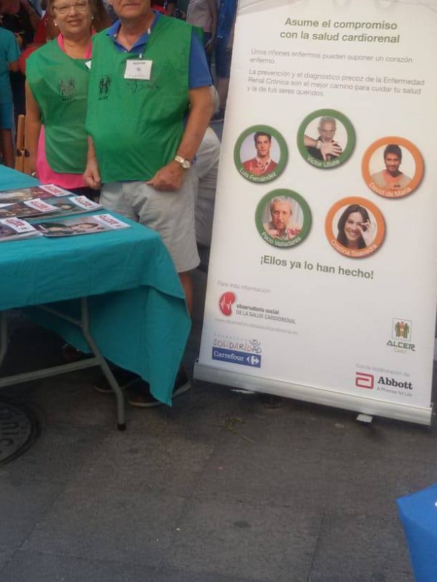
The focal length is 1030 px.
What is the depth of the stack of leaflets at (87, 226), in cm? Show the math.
Edges: (39, 232), (122, 220)
Actual span ≈ 32.1 cm
Apparent span = √((122 - 39)² + (232 - 220)²) = 84 px
Depth = focal length · actual span / apparent span = 1030 · 32.1 / 84 = 393.6 cm
